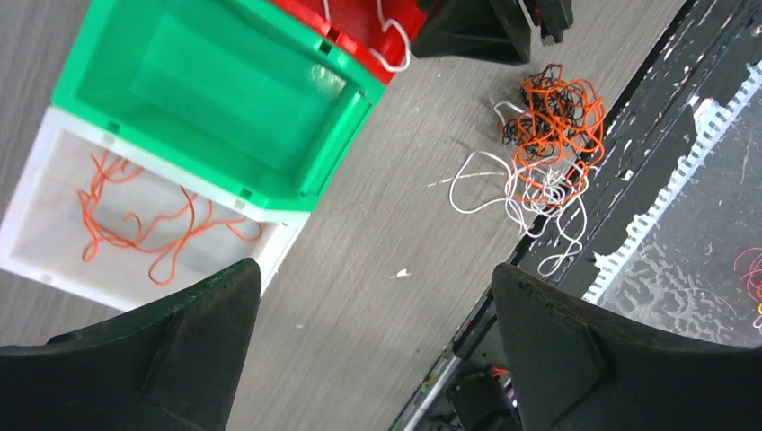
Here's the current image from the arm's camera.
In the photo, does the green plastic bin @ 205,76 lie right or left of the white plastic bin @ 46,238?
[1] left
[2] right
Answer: 2
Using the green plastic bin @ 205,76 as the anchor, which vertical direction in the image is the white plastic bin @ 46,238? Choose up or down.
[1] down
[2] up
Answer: 1
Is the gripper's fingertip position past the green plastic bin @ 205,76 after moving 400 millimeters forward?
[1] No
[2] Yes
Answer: 2
